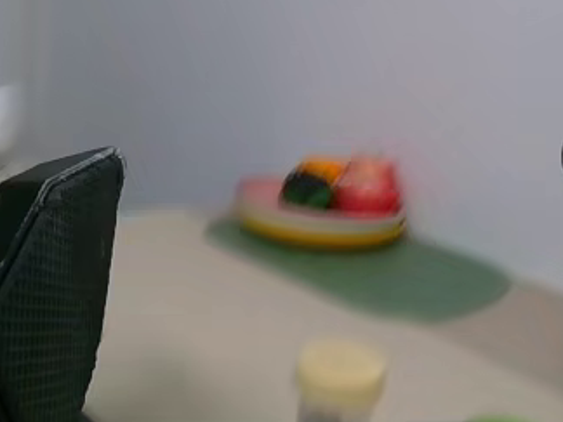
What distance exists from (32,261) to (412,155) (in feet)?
2.34

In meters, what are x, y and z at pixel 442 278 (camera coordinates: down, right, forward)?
(0.064, 0.155, 0.666)

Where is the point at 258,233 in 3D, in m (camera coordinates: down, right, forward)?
(0.024, -0.026, 0.770)

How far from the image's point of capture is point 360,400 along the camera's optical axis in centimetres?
24.5

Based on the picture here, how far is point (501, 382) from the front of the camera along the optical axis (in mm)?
476

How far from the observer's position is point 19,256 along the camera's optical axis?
7.1 cm

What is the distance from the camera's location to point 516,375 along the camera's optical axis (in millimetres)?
488

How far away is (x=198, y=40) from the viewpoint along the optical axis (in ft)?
3.26

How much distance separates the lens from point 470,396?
0.46 meters

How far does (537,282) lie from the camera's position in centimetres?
66.8

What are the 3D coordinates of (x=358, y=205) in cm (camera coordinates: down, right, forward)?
(-0.7, 8.4, 74.4)

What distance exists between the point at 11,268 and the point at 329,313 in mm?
518

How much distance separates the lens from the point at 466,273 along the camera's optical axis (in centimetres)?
67.9

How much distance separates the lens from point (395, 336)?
54.1 centimetres
